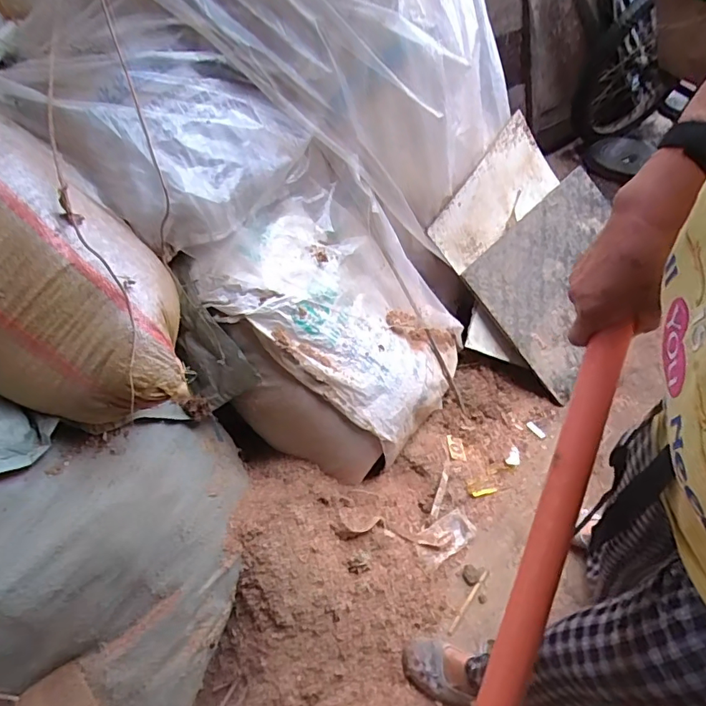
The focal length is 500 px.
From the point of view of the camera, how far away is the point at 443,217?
126.5 centimetres

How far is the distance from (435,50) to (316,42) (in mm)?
290

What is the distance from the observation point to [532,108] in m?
2.002

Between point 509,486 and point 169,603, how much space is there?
32.25 inches

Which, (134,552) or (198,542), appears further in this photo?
(198,542)

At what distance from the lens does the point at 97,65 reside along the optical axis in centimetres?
70.8

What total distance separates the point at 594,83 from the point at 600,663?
2032mm

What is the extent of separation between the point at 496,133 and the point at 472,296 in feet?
1.467

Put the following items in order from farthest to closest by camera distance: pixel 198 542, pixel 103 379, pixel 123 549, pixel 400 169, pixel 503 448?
pixel 503 448 → pixel 400 169 → pixel 198 542 → pixel 123 549 → pixel 103 379

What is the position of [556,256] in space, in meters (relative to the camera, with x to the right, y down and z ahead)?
(0.588, -0.278, 1.440)

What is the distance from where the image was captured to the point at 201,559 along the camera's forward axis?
33.54 inches

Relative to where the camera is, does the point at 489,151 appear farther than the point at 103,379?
Yes

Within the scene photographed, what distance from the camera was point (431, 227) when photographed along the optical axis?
4.092 feet

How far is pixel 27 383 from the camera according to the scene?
66.9 centimetres

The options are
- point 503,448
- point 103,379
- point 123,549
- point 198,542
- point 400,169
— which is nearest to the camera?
point 103,379

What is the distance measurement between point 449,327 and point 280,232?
20.18 inches

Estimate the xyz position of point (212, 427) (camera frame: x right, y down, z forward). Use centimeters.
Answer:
(-27.0, 14.4, 95.1)

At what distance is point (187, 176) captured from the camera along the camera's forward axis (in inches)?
30.19

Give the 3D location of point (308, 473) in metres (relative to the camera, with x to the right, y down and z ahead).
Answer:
(-0.091, 0.247, 1.012)

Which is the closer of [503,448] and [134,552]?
[134,552]

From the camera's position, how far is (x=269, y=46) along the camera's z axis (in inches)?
32.22

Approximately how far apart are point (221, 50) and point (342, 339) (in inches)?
20.73

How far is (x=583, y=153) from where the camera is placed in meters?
2.140
